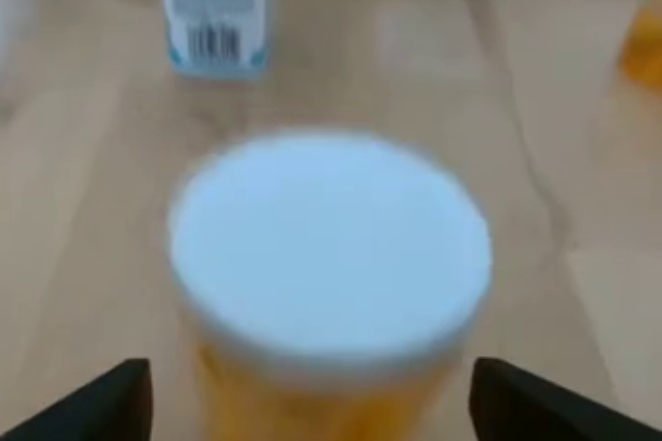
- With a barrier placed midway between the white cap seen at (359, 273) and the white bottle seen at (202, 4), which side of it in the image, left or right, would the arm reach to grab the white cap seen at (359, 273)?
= right
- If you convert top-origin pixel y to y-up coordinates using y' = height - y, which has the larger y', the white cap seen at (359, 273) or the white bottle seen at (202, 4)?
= the white bottle
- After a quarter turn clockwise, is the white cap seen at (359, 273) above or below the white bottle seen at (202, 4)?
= below
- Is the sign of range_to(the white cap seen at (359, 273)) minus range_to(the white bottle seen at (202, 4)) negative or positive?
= negative
